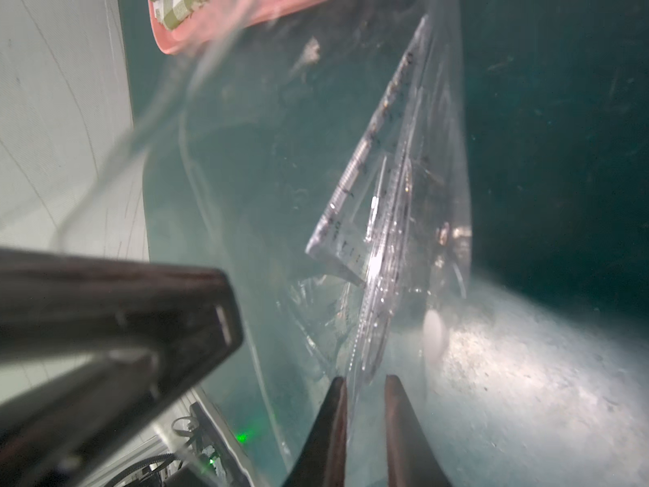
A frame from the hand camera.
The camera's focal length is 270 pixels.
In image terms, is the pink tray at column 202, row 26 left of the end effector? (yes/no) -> Yes
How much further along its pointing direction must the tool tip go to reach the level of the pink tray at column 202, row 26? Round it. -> About 22cm
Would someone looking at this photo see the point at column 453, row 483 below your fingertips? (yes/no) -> Yes
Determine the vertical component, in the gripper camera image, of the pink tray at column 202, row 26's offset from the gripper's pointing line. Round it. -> Up 14cm
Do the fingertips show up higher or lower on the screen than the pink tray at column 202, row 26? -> Lower
